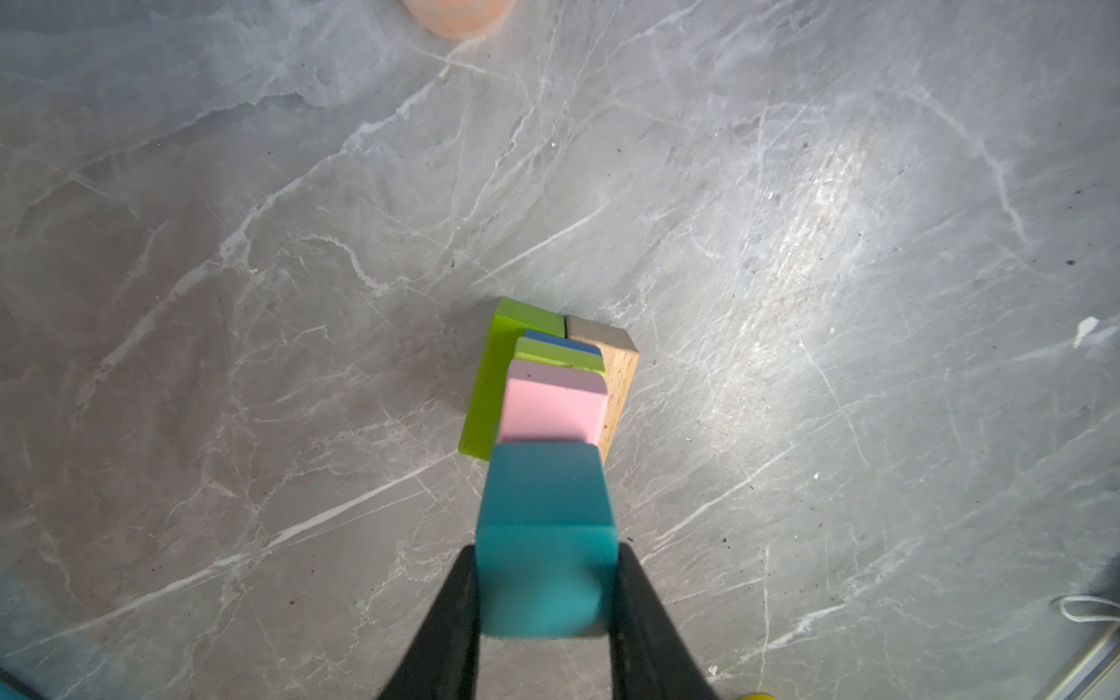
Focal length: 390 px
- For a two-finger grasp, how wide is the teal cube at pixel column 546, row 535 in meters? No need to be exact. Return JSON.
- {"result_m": 0.03}
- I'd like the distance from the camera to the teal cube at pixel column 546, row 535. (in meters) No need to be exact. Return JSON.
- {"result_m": 0.08}
